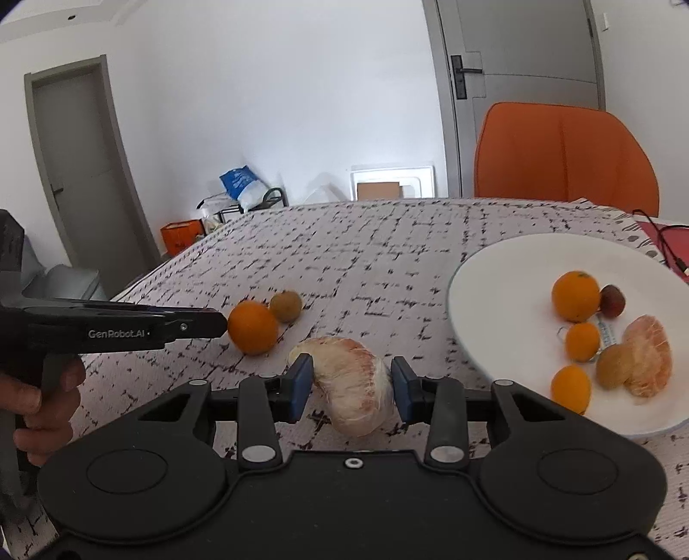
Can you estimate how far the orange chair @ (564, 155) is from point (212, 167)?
213.3 centimetres
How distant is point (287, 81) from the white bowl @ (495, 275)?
182.5 centimetres
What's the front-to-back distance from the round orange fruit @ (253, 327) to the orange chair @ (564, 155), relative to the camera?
35.5 centimetres
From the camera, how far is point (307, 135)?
171.1 centimetres
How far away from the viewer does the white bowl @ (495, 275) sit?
23.0 centimetres
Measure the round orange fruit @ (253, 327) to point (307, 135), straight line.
174.6 centimetres
